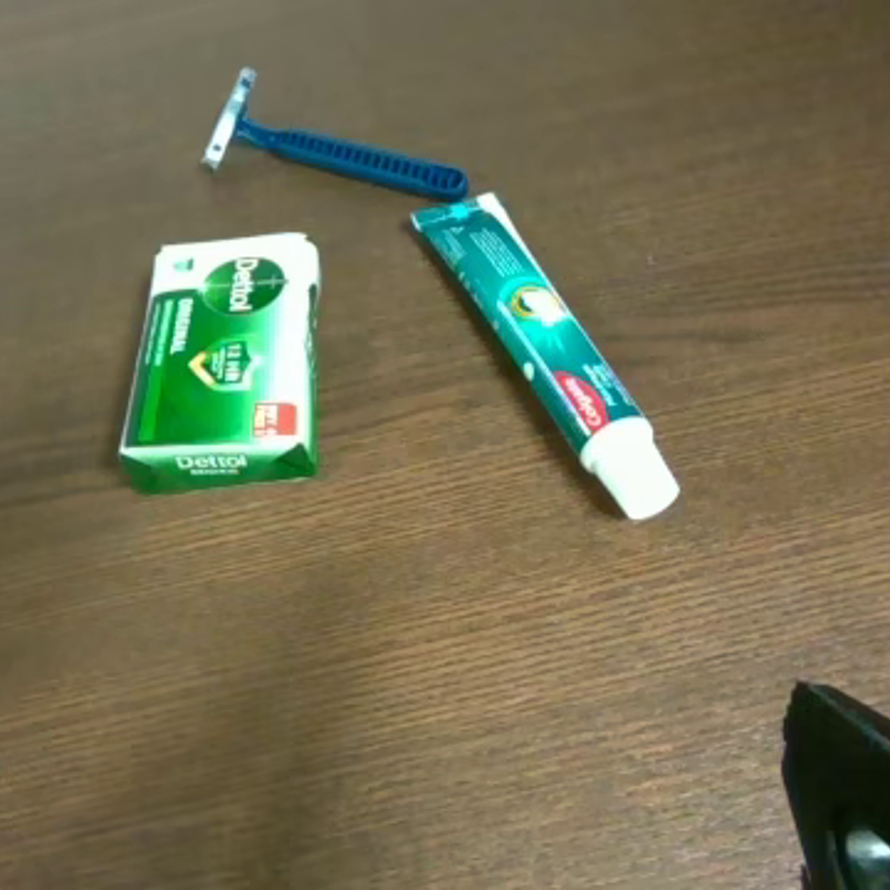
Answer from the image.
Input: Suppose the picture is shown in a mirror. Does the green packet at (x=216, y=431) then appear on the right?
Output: yes
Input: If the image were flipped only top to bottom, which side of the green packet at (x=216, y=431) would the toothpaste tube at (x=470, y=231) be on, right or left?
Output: right
